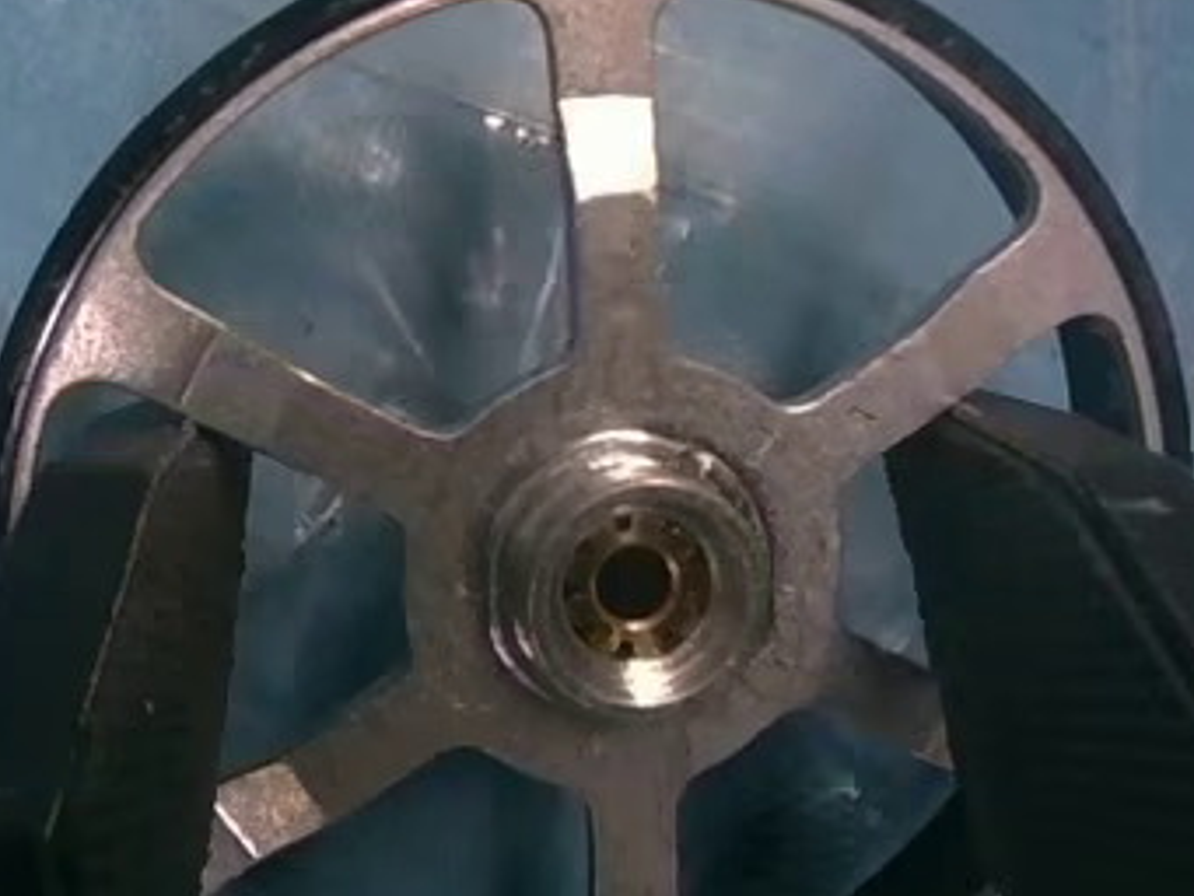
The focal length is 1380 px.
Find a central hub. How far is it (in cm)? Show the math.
Pixel: (628, 547)
Opposite edges: (491, 572), (768, 572)
Size in the image = 768 − 491 = 277 px
Real size ≈ 1.8 cm
Depth = focal length × real size ÷ size in the image = 1380 × 1.8 ÷ 277 = 9.0 cm
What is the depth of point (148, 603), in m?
0.078
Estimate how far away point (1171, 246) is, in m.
0.126
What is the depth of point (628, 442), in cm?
8.9
